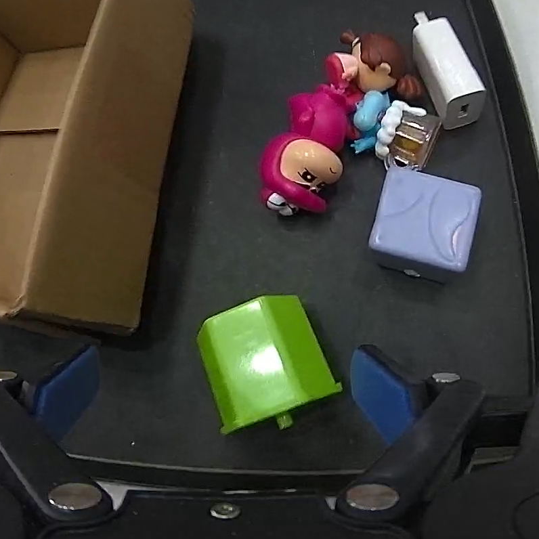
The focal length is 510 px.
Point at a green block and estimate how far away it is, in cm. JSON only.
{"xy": [265, 362], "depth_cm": 18.7}
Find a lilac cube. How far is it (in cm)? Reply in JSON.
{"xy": [426, 215], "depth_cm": 18.9}
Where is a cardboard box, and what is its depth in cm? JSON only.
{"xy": [13, 176], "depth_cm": 30.1}
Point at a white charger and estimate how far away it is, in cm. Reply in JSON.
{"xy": [456, 90], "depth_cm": 20.5}
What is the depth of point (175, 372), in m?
0.243
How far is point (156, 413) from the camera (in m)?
0.240
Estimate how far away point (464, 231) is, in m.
0.182
